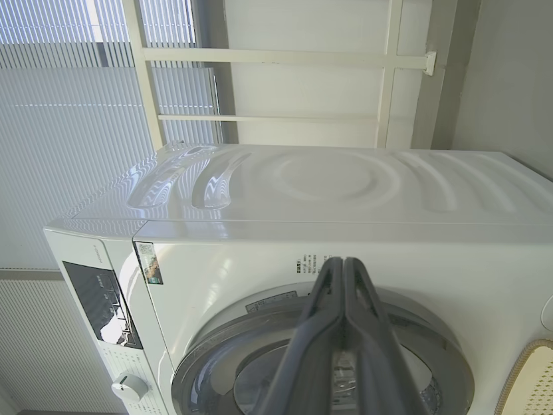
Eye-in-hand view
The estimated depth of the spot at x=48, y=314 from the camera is 143.9 cm.
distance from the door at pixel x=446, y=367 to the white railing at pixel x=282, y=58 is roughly 89.4 cm
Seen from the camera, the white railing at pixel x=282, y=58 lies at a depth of 96.7 cm.
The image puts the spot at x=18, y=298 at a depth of 141.2 cm.
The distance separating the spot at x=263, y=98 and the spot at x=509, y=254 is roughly 87.5 cm.
